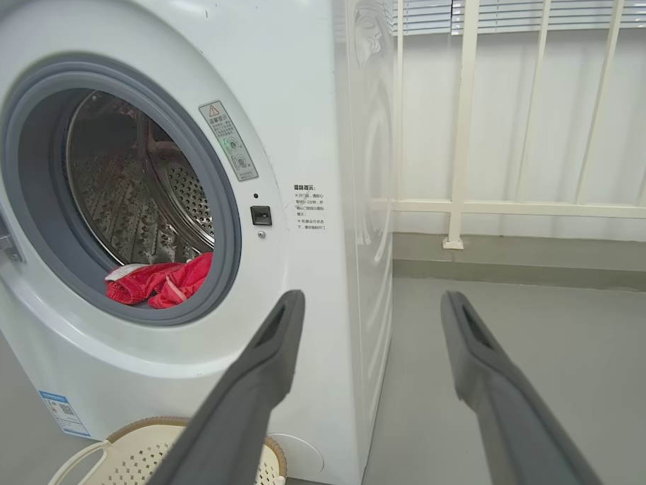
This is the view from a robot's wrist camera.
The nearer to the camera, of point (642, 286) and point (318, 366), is point (318, 366).
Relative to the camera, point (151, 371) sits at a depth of 0.54 m.
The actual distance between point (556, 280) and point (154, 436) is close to 1.09 m.
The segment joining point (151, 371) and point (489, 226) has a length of 1.12 m.
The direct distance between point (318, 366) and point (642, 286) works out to 1.11 m.
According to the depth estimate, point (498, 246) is 1.14 m from the camera.
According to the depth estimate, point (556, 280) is 0.99 m from the camera.
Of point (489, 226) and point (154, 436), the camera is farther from point (489, 226).
